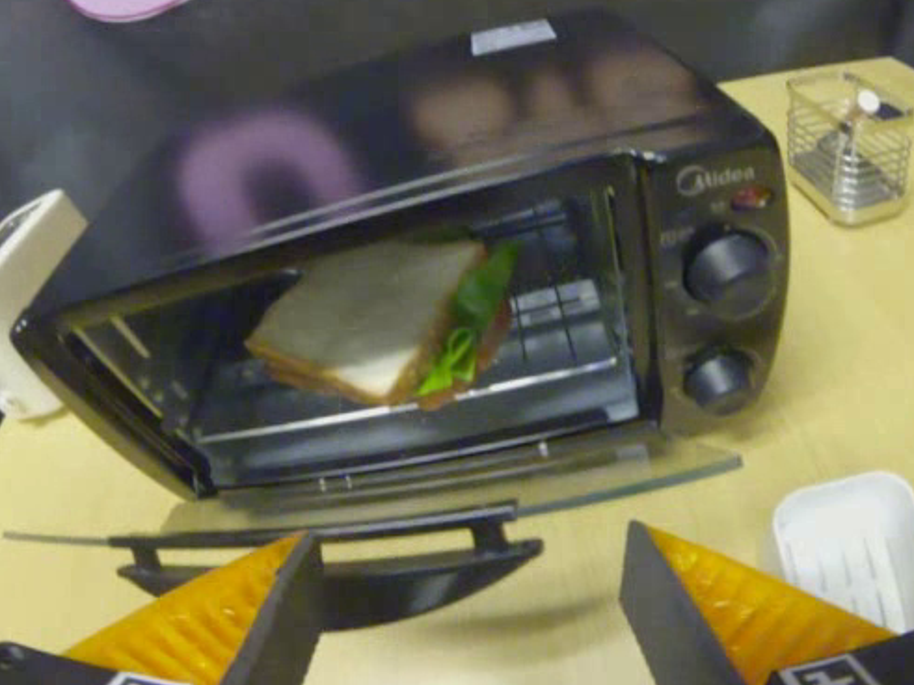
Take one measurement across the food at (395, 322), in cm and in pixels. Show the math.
Physical span ≈ 13.3 cm
Edge pixels: (259, 322), (509, 322)
Span in the image = 509 - 259 = 250 px
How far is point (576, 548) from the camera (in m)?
0.286
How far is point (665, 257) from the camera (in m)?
0.221
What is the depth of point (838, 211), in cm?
41.8
